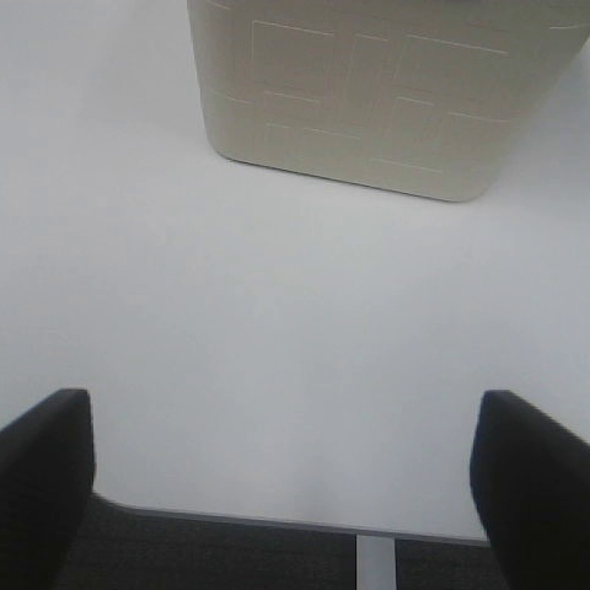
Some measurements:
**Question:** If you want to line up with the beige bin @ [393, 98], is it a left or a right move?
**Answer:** Right, I think.

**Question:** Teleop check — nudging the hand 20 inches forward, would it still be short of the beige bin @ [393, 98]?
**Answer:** no

